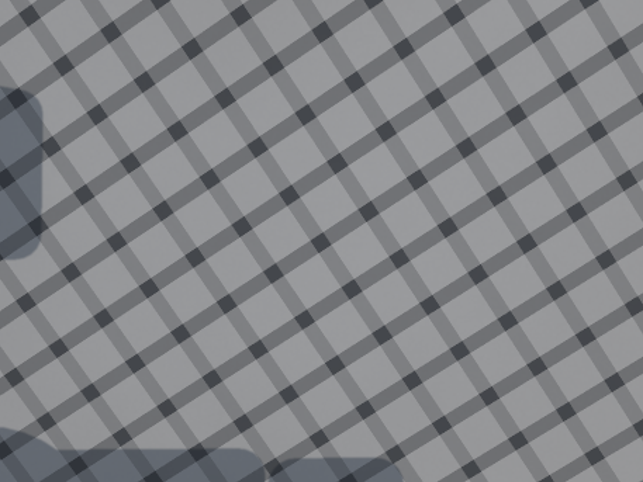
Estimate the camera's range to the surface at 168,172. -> 120 mm.
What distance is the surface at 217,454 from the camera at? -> 127 mm.
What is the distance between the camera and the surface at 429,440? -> 128 mm.
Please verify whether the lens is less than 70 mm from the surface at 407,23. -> No.
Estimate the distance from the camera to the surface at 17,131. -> 118 mm.
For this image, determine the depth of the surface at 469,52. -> 119 mm.
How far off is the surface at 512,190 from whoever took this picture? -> 122 mm.
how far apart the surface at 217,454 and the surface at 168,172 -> 57 mm.
